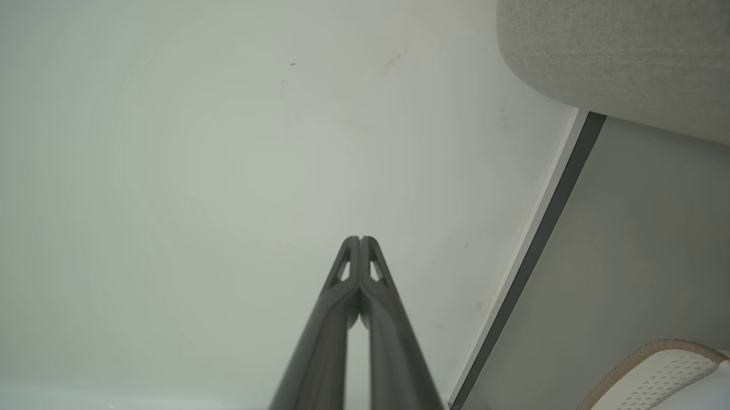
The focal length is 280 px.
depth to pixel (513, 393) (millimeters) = 729
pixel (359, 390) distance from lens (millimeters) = 884
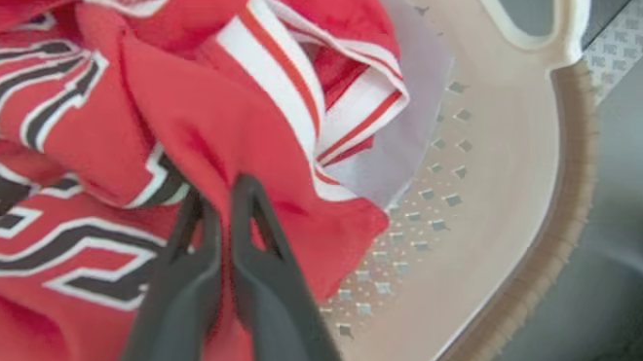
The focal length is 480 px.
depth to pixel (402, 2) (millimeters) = 205
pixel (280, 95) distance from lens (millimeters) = 134
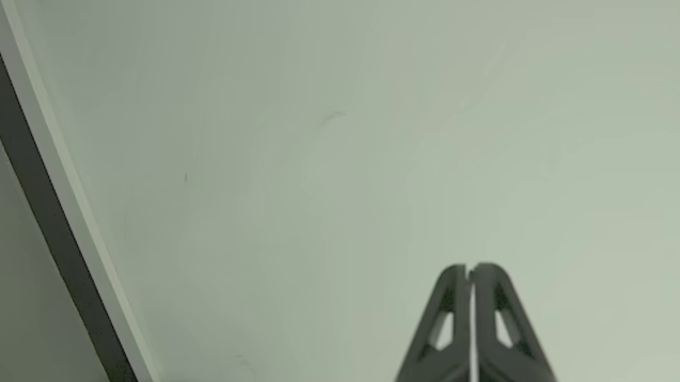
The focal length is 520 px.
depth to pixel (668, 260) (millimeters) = 559
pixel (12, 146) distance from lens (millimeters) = 669
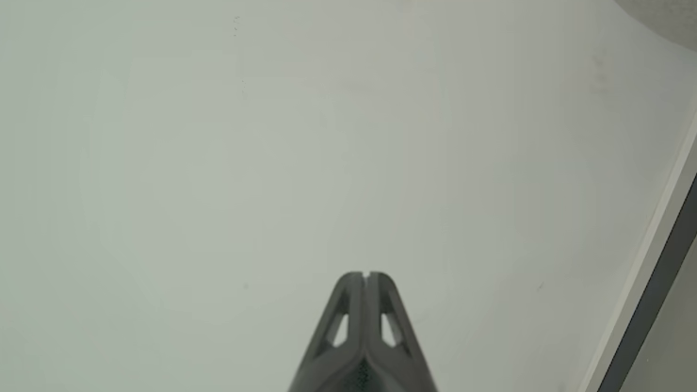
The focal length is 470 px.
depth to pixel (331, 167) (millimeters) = 557
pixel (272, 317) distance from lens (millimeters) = 636
